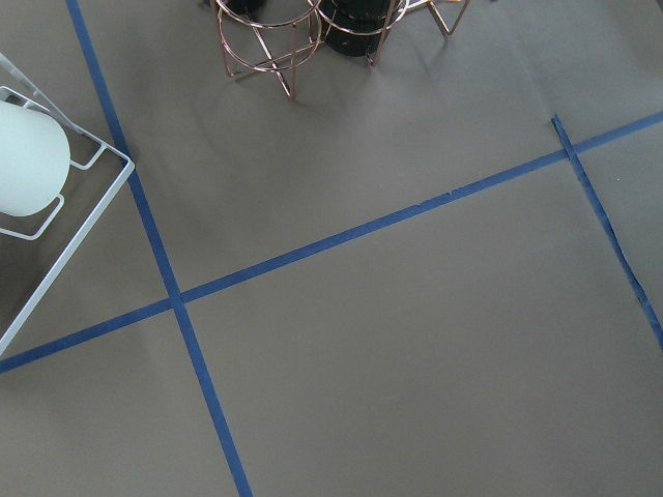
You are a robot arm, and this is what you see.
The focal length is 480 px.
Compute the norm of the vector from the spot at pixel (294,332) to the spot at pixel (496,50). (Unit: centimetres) 34.5 centimeters.
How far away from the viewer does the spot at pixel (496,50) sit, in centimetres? 48.6 centimeters.
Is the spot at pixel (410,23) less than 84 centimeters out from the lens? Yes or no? Yes.
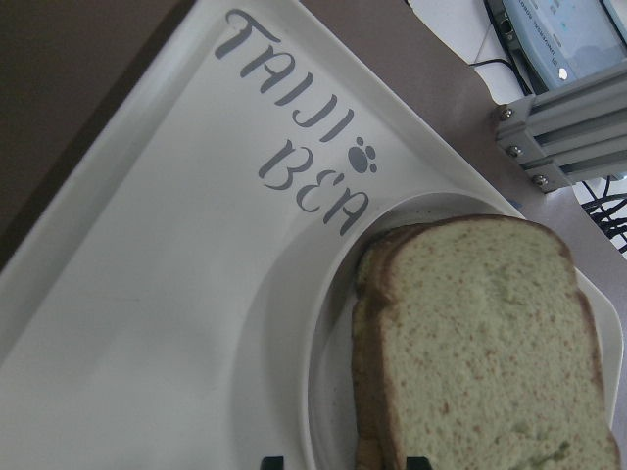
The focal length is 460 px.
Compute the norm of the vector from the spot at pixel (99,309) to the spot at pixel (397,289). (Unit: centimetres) 11.5 centimeters.
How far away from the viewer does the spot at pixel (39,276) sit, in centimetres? 15.8 centimeters.
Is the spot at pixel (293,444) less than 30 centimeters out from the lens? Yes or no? Yes.
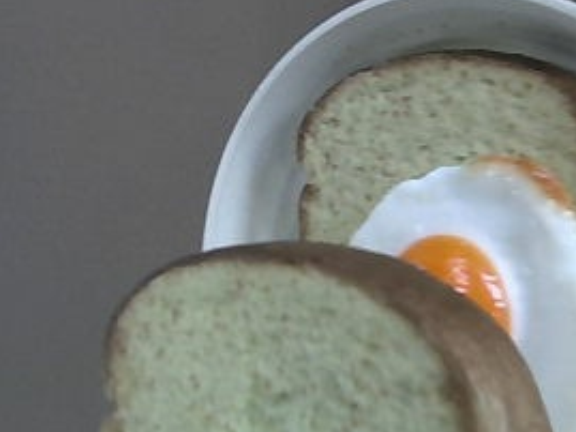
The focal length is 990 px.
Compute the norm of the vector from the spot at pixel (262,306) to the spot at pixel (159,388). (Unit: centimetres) 3.0 centimeters.
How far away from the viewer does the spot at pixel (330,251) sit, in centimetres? 16.8 centimeters.
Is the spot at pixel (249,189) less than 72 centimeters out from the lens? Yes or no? Yes.
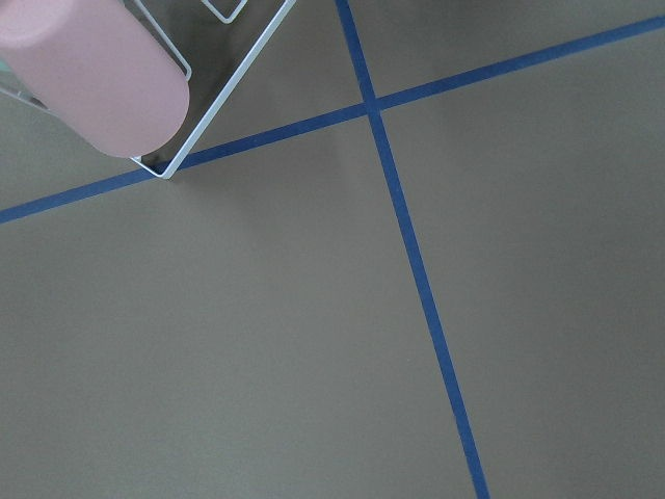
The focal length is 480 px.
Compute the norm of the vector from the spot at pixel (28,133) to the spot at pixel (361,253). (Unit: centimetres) 27.9 centimeters.
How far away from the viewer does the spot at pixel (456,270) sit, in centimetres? 37.6 centimeters.
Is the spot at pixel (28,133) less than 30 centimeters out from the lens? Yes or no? No.
